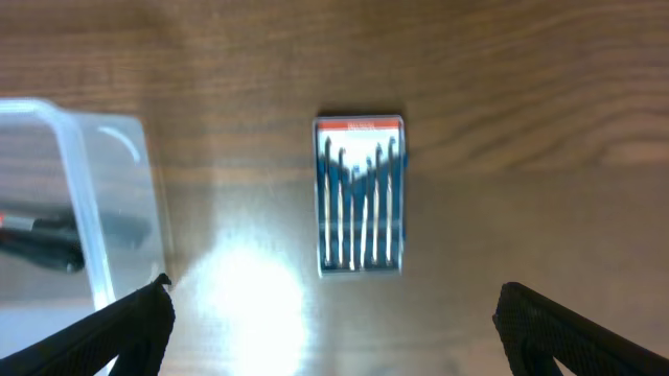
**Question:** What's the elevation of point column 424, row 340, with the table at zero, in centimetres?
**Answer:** around 0.0 cm

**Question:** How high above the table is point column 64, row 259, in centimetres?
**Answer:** around 2.1 cm

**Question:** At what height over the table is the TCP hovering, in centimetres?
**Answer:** around 19.2 cm

